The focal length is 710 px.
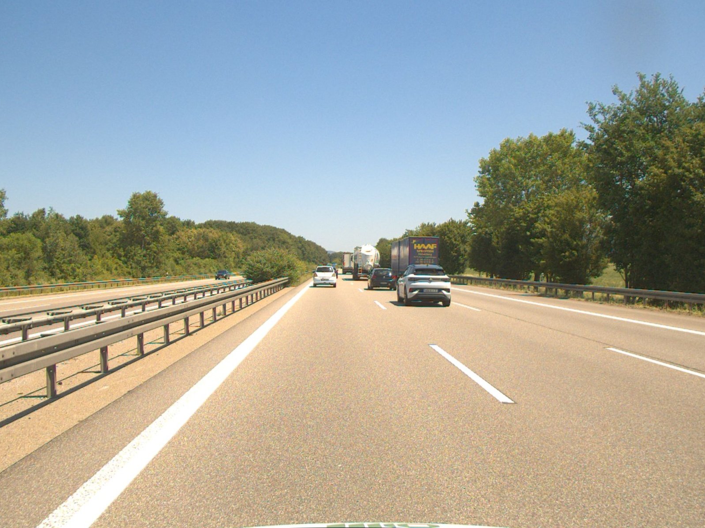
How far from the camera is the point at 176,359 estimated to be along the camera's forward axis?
11.6 metres

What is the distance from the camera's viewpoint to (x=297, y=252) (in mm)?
54242

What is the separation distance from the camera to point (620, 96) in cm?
3928

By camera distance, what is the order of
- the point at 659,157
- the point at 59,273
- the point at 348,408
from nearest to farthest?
the point at 348,408 < the point at 659,157 < the point at 59,273

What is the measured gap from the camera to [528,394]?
8682mm

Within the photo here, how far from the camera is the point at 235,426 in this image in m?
6.69

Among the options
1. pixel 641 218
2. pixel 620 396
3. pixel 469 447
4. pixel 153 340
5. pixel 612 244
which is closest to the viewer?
pixel 469 447

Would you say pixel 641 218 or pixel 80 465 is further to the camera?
pixel 641 218

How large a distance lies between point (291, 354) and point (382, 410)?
491 cm

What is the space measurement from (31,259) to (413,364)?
2199 inches

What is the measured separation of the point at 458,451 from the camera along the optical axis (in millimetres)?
5931

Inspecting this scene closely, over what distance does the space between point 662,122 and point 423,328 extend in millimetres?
28115

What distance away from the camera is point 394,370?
10.6 metres

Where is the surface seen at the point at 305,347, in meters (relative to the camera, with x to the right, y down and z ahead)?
(-0.88, 1.50, 13.31)

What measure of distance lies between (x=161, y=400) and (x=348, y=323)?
11.1 m

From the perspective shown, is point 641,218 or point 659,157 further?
point 641,218

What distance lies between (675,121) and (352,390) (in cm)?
3477

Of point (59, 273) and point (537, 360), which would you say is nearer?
point (537, 360)

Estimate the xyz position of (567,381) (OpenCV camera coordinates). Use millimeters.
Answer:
(2943, 1530, 9780)

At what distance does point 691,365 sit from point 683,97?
34177 mm

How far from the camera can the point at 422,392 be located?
8763 millimetres

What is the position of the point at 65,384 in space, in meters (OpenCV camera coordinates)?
(-3.78, 1.51, 9.36)

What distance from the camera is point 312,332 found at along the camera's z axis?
1651 cm
